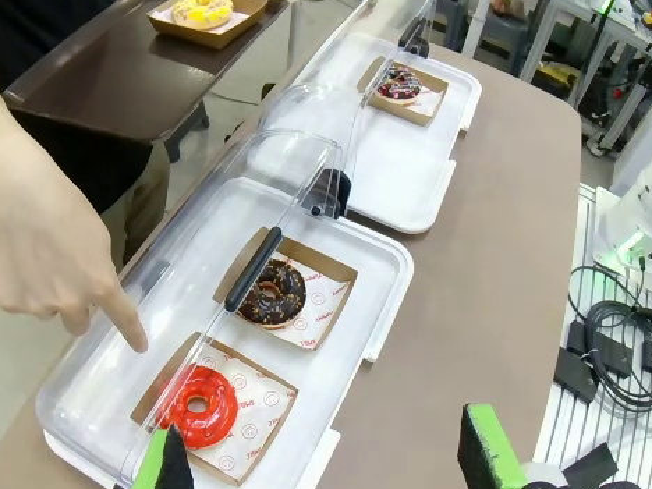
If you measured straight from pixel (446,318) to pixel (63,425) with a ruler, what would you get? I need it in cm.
53.7 centimeters.
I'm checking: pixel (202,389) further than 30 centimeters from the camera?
Yes.
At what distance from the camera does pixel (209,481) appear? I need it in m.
0.496 meters.
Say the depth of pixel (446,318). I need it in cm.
72.3 centimeters.
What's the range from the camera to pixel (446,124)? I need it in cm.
103.7 centimeters.
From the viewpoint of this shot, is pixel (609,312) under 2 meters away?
Yes.
